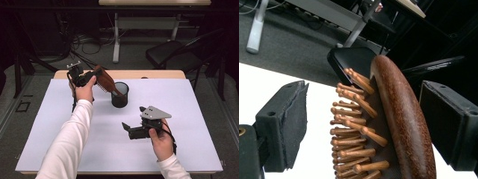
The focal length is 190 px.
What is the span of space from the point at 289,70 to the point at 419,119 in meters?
1.348

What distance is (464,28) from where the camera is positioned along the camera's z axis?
123.4 cm

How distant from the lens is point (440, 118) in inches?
3.44

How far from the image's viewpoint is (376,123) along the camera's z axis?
0.240 ft

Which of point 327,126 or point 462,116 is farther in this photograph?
point 327,126

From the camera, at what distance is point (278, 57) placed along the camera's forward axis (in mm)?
1325

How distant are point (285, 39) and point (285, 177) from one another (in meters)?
1.457

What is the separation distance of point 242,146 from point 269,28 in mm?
1641

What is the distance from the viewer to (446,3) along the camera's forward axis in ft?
4.105

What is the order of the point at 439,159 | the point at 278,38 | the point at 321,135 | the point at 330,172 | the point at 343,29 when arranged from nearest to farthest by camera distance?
the point at 330,172 < the point at 321,135 < the point at 439,159 < the point at 278,38 < the point at 343,29

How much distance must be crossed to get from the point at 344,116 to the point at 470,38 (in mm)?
1381

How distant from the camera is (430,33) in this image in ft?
3.877

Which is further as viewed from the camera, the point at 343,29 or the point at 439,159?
the point at 343,29

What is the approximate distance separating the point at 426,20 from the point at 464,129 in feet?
3.844

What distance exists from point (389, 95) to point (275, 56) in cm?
139.2

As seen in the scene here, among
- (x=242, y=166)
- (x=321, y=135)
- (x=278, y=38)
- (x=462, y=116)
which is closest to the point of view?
(x=242, y=166)

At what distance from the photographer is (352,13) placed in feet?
5.430

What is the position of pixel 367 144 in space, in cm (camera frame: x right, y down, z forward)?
(0.3, 2.1, 7.5)

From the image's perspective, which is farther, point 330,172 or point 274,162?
point 330,172

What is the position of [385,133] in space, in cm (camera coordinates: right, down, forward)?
(0.9, 1.5, 6.8)

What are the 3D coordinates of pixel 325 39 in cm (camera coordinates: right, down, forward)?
(-32.4, -49.2, 189.5)

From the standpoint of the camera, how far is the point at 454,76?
1.331 m

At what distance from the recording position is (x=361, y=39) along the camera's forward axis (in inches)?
92.42
